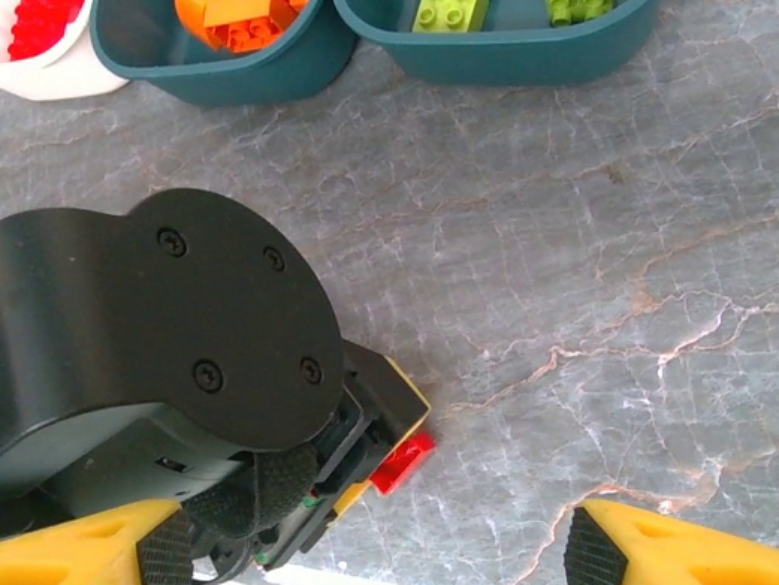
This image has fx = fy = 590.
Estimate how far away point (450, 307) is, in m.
0.309
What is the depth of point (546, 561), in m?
0.273
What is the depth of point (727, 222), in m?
0.265
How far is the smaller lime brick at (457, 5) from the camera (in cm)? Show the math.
Actual size ≈ 3.5 cm
Opposite edges: (420, 4), (486, 7)
Size in pixels = √((486 − 420)² + (7 − 4)²) = 66 px
Distance from the camera = focal length × actual size ÷ size in pixels = 590 × 3.5 ÷ 66 = 31.3 cm
